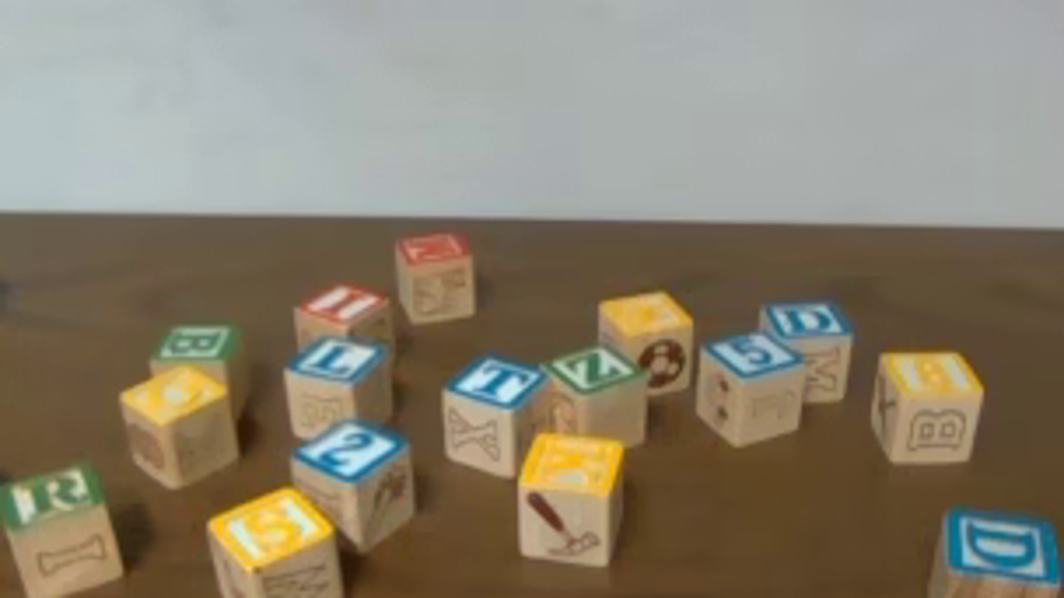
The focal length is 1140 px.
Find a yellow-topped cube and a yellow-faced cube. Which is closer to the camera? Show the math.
Yellow-topped cube: pixel (925, 382), depth ≈ 41.3 cm
Yellow-faced cube: pixel (271, 540), depth ≈ 34.3 cm
Depths: 34.3 < 41.3
Closer: yellow-faced cube
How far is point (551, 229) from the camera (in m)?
0.61
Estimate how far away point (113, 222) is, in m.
0.64
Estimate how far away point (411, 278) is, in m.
0.51
